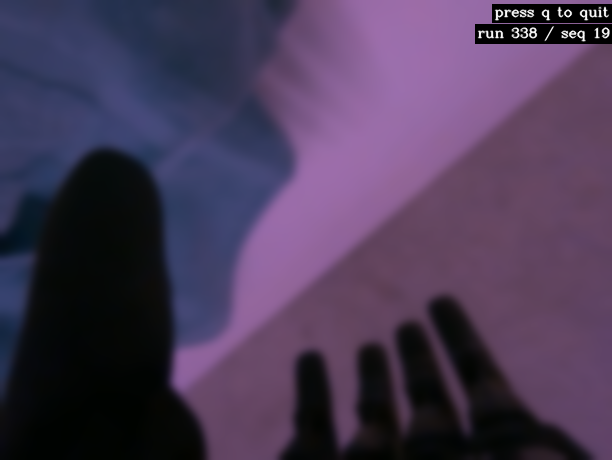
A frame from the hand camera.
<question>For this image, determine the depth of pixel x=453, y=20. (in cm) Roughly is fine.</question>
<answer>Around 41 cm.</answer>
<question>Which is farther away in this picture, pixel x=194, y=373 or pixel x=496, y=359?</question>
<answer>Pixel x=194, y=373.</answer>
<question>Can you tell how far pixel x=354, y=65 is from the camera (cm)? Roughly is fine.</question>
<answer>Around 40 cm.</answer>
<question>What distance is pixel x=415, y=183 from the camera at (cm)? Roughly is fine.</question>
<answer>Around 62 cm.</answer>
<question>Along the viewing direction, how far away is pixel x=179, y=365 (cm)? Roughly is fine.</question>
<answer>Around 79 cm.</answer>
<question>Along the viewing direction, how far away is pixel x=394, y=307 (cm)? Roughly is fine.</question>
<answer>Around 66 cm.</answer>
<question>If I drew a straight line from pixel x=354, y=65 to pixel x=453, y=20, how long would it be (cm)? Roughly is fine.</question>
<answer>Around 12 cm.</answer>
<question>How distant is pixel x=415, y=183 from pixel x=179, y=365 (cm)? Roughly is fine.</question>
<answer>Around 60 cm.</answer>
